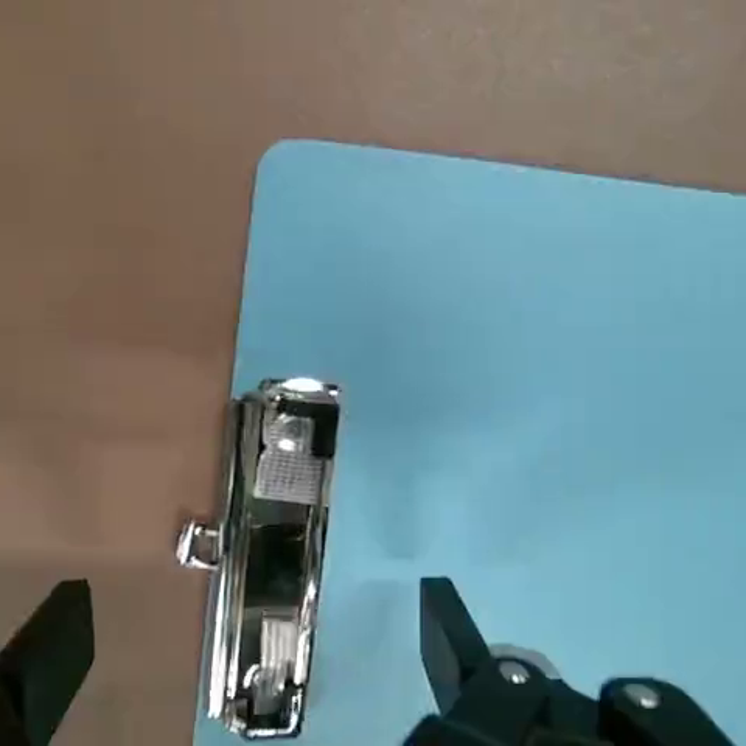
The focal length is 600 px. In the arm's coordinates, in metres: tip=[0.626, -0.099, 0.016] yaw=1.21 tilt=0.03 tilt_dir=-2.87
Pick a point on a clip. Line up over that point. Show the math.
Clip: pixel (277, 550)
Spot straight below the gripper: (261, 586)
Error right in the picture ~ 0.004 m
Error up in the picture ~ 0.010 m
Picture right, in the arm's axes = (cos(yaw), sin(yaw)) = (cos(1.21), sin(1.21)) = (0.353, 0.936)
Picture up, in the arm's axes = (-sin(yaw), cos(yaw)) = (-0.936, 0.353)
Move = error right * picture right + error up * picture up = 0.004 * (0.353, 0.936) + 0.010 * (-0.936, 0.353) = (-0.008, 0.007) m
Goal = tip + move = (0.626, -0.099) + (-0.008, 0.007) = (0.618, -0.092) m
Distance to move = sqrt((-0.008)**2 + 0.007**2) = 0.011 m
Lined up already (within 0.02 m)? 0.011 < 0.02, so yes
